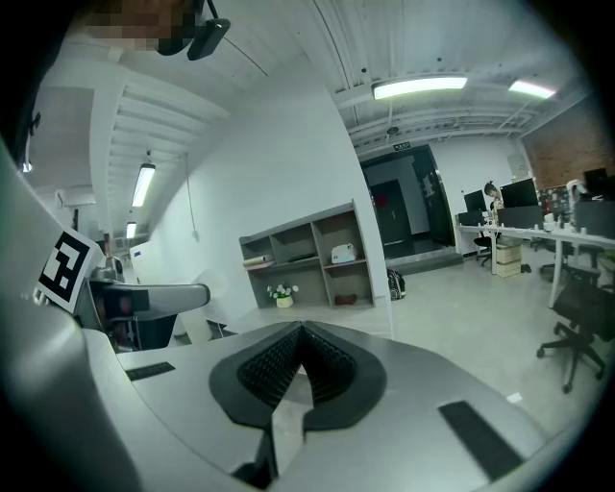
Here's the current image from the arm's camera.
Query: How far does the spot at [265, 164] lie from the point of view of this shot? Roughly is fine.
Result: Looks like 1010 mm.
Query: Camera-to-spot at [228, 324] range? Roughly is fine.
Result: Looks like 1558 mm.
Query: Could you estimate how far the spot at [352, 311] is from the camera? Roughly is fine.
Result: Maybe 754 mm.
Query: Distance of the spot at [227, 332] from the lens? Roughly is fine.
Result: 825 mm or so.
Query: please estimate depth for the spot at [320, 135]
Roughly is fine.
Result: It's roughly 817 mm from the lens.
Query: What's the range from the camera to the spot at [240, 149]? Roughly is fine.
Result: 1091 mm.
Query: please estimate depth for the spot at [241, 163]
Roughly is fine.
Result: It's roughly 1108 mm from the lens.
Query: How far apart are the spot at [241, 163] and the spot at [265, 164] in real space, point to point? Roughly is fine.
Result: Somewhere around 287 mm.
